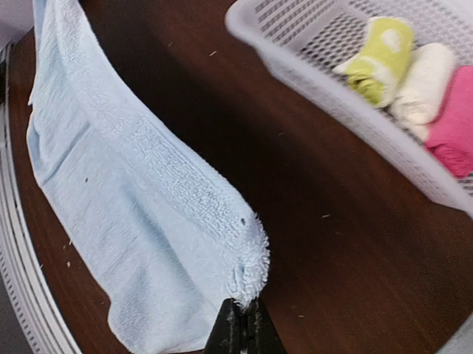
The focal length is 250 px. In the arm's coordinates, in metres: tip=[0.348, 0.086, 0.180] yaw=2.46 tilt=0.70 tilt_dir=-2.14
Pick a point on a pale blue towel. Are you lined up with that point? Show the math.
Pale blue towel: pixel (91, 136)
Going straight down, the gripper lands at: (259, 270)
Offset right in the image ≈ -0.224 m
Offset up in the image ≈ 0.165 m
Image right, in the arm's axes = (cos(yaw), sin(yaw)) = (cos(2.46), sin(2.46)) = (-0.777, 0.630)
Image up, in the arm's axes = (-sin(yaw), cos(yaw)) = (-0.630, -0.777)
Move = offset right × image right + offset up × image up = -0.224 × (-0.777, 0.630) + 0.165 × (-0.630, -0.777) = (0.070, -0.269) m
New position = tip + move = (0.348, 0.086) + (0.070, -0.269) = (0.418, -0.183) m
Distance to move = √(0.070² + (-0.269)²) = 0.278 m
Lined up (within 0.02 m)? 0.278 ≥ 0.02, so no
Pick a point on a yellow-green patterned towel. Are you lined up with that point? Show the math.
Yellow-green patterned towel: pixel (375, 71)
Going straight down, the gripper lands at: (259, 270)
Offset right in the image ≈ 0.134 m
Offset up in the image ≈ 0.192 m
Image right, in the arm's axes = (cos(yaw), sin(yaw)) = (cos(2.46), sin(2.46)) = (-0.777, 0.630)
Image up, in the arm's axes = (-sin(yaw), cos(yaw)) = (-0.630, -0.777)
Move = offset right × image right + offset up × image up = 0.134 × (-0.777, 0.630) + 0.192 × (-0.630, -0.777) = (-0.225, -0.065) m
New position = tip + move = (0.348, 0.086) + (-0.225, -0.065) = (0.123, 0.021) m
Distance to move = √((-0.225)² + (-0.065)²) = 0.234 m
Lined up (within 0.02 m)? 0.234 ≥ 0.02, so no
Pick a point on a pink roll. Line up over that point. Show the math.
Pink roll: pixel (451, 138)
Going straight down, the gripper lands at: (259, 270)
Offset right in the image ≈ 0.210 m
Offset up in the image ≈ 0.115 m
Image right, in the arm's axes = (cos(yaw), sin(yaw)) = (cos(2.46), sin(2.46)) = (-0.777, 0.630)
Image up, in the arm's axes = (-sin(yaw), cos(yaw)) = (-0.630, -0.777)
Move = offset right × image right + offset up × image up = 0.210 × (-0.777, 0.630) + 0.115 × (-0.630, -0.777) = (-0.236, 0.043) m
New position = tip + move = (0.348, 0.086) + (-0.236, 0.043) = (0.112, 0.129) m
Distance to move = √((-0.236)² + 0.043²) = 0.240 m
Lined up already (within 0.02 m)? 0.240 ≥ 0.02, so no
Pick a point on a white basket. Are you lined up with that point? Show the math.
White basket: pixel (301, 38)
Going straight down, the gripper lands at: (259, 270)
Offset right in the image ≈ 0.070 m
Offset up in the image ≈ 0.288 m
Image right, in the arm's axes = (cos(yaw), sin(yaw)) = (cos(2.46), sin(2.46)) = (-0.777, 0.630)
Image up, in the arm's axes = (-sin(yaw), cos(yaw)) = (-0.630, -0.777)
Move = offset right × image right + offset up × image up = 0.070 × (-0.777, 0.630) + 0.288 × (-0.630, -0.777) = (-0.236, -0.180) m
New position = tip + move = (0.348, 0.086) + (-0.236, -0.180) = (0.112, -0.094) m
Distance to move = √((-0.236)² + (-0.180)²) = 0.297 m
Lined up (within 0.02 m)? 0.297 ≥ 0.02, so no
